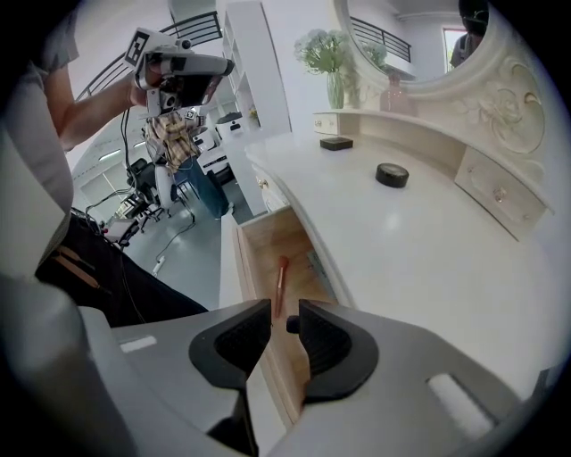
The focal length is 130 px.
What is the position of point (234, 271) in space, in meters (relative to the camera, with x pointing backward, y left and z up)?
(-0.170, 0.070, -0.055)

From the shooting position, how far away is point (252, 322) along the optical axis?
0.076 m

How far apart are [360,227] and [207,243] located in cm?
162.6

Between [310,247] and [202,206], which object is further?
[202,206]

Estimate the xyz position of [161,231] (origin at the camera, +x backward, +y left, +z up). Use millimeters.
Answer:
(-1803, 2132, -11)

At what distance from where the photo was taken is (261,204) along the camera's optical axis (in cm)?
146.9

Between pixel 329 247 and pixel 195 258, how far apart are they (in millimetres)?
1597

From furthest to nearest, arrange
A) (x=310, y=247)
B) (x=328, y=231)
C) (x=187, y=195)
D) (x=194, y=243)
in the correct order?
(x=187, y=195) > (x=194, y=243) > (x=310, y=247) > (x=328, y=231)

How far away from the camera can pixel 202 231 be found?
156.5 centimetres

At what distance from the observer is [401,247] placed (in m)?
0.102

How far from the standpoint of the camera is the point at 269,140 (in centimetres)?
56.6

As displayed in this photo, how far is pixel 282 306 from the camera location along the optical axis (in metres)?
0.225

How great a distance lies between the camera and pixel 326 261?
12.3cm

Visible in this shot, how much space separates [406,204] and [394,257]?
8.6 centimetres

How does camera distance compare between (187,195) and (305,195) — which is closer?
(305,195)

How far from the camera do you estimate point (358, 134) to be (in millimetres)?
397

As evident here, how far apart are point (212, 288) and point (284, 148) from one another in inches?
47.71

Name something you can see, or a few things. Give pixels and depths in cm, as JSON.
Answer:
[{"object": "round black compact", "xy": [393, 176], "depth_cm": 15.1}, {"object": "slim red makeup brush", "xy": [280, 284], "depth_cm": 25.1}]
